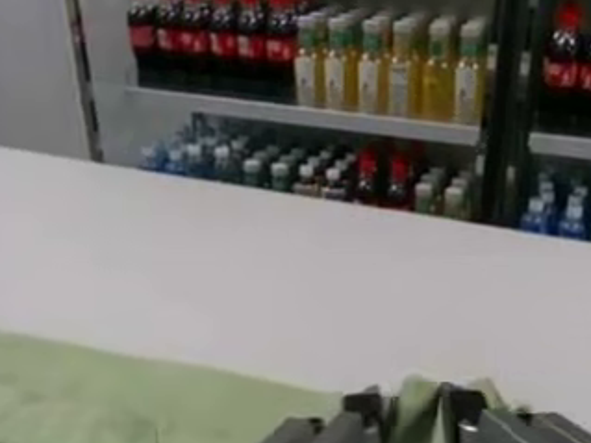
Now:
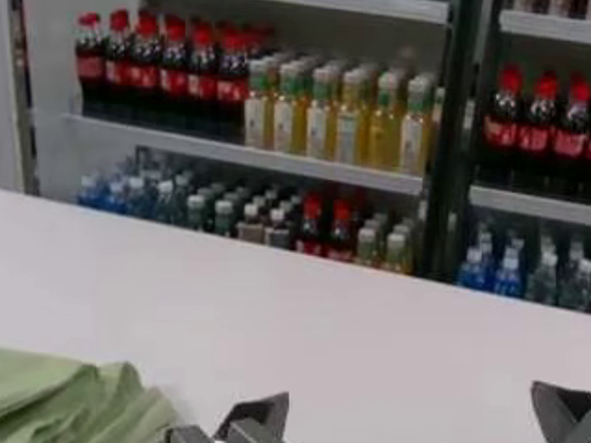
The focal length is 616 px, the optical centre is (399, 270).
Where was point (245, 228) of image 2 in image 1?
[301, 189]
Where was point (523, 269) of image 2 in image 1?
[587, 218]
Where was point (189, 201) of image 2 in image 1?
[246, 165]
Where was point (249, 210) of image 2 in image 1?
[304, 171]
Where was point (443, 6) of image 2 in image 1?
out of view
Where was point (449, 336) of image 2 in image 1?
[513, 282]
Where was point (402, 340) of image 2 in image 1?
[464, 287]
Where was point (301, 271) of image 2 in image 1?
[357, 222]
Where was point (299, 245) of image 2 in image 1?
[355, 203]
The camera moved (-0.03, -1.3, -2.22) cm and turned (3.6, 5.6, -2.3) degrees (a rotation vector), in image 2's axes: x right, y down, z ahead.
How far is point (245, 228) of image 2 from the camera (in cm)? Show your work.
Same point in image 1: (301, 189)
Lens distortion: small
Corrected for the turn = (301, 189) rotated by (-3.6, -5.6, 2.3) degrees = (242, 222)
Parallax in y = 222 - 228 = -6 px, too small to triangulate
Depth: about 147.4 cm
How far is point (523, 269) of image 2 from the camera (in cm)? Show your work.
Same point in image 1: (587, 218)
Lens distortion: small
Corrected for the turn = (587, 218) rotated by (-3.6, -5.6, 2.3) degrees = (524, 264)
Parallax in y = 264 - 269 = -5 px, too small to triangulate
Depth: about 144.3 cm
